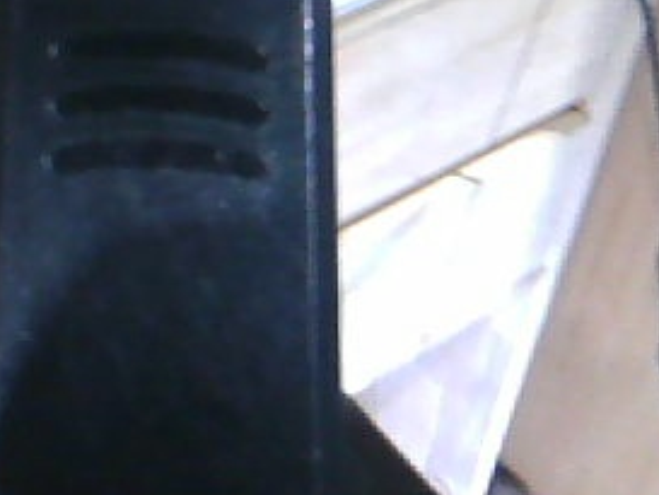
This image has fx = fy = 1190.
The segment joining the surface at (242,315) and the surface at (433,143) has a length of 561 mm.
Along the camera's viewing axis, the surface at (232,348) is 96 mm out.
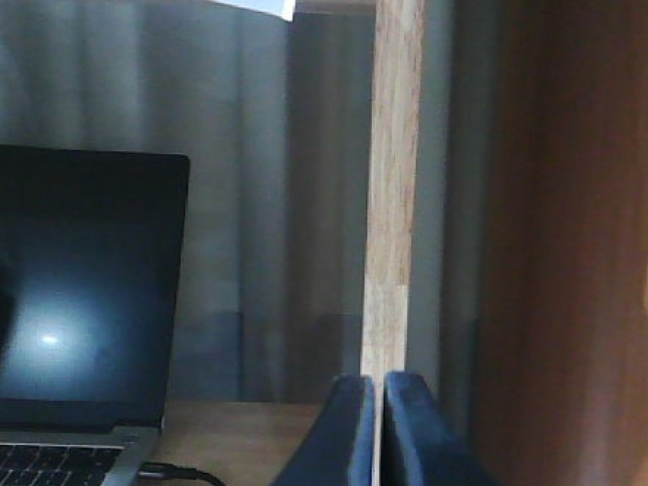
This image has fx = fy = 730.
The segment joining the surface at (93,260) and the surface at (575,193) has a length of 362 mm.
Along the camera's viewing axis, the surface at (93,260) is 575 mm out.
